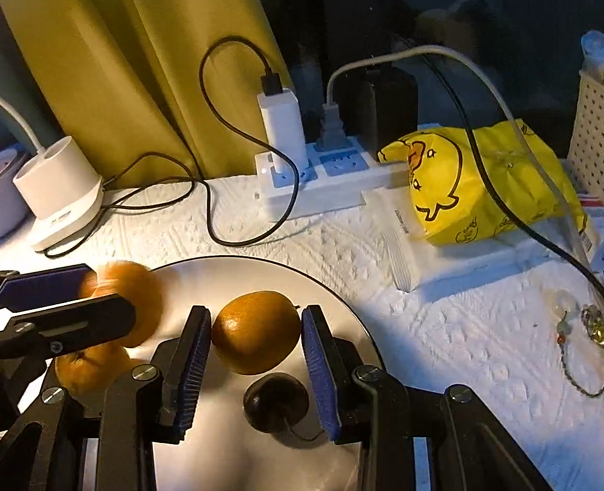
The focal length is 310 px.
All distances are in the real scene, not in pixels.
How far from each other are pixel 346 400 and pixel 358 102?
0.212 m

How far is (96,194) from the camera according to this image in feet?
0.886

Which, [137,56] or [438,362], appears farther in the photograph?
[137,56]

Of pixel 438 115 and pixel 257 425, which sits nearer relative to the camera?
pixel 257 425

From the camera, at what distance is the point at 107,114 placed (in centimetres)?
24.6

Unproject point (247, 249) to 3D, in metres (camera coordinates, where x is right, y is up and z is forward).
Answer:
(-0.039, -0.003, 0.224)

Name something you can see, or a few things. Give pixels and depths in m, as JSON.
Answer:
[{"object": "yellow duck-print bag", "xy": [479, 183], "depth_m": 0.149}, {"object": "white power strip", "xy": [326, 183], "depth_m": 0.231}, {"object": "yellow curtain", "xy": [137, 25], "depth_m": 0.188}, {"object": "dark round fruit", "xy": [275, 403], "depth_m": 0.118}]

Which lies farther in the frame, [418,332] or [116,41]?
[116,41]

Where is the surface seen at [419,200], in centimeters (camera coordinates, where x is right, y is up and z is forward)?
(7.4, 2.7, 18.4)

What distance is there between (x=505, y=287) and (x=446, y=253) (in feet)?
0.169

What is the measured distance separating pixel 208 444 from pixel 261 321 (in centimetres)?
7.3

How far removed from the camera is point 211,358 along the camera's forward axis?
0.157 meters

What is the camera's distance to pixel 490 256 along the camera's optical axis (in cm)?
16.8

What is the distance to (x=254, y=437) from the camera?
0.126 meters

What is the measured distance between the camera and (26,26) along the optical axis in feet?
0.498

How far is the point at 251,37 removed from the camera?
7.69 inches

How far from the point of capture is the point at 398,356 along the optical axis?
154mm

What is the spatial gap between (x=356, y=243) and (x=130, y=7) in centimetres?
26.3
